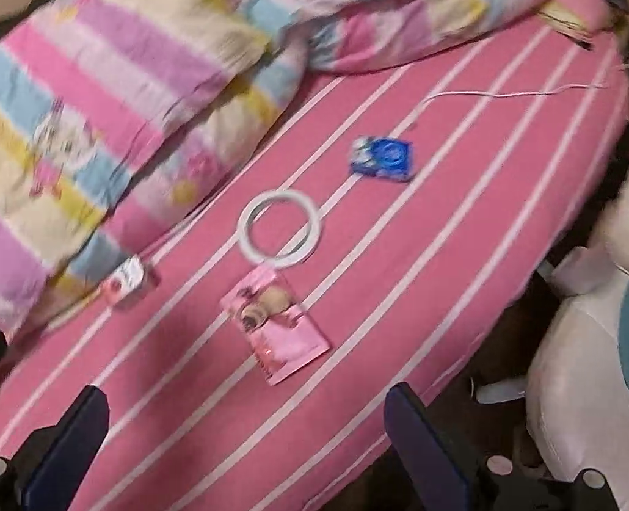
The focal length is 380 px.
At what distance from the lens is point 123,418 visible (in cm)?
39.8

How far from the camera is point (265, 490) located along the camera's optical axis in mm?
363

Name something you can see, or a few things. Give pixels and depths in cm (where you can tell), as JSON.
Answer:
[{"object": "crumpled blue wrapper", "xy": [383, 158], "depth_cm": 44.9}, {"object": "white cable", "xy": [509, 95]}, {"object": "white tape ring", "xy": [281, 228]}, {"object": "small pink tag", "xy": [127, 283], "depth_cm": 42.3}, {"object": "bunched striped quilt", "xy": [99, 100], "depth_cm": 36.6}]

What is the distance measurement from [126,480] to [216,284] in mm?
283

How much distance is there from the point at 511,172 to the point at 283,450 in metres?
0.44

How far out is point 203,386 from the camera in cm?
40.3

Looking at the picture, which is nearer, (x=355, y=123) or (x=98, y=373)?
(x=98, y=373)

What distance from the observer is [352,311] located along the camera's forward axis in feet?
1.36

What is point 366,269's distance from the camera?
0.43m

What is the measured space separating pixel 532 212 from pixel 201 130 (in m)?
0.42

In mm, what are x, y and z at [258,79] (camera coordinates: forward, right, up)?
(448, -64, 230)

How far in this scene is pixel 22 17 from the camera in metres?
0.45

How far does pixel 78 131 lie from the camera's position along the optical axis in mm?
372

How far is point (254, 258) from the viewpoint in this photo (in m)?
0.44

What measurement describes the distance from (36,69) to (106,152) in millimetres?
184

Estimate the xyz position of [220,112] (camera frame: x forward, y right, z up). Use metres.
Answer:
(0.431, -0.109, 0.178)

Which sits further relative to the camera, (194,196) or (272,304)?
(194,196)

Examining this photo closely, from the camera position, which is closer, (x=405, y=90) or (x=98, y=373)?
(x=98, y=373)
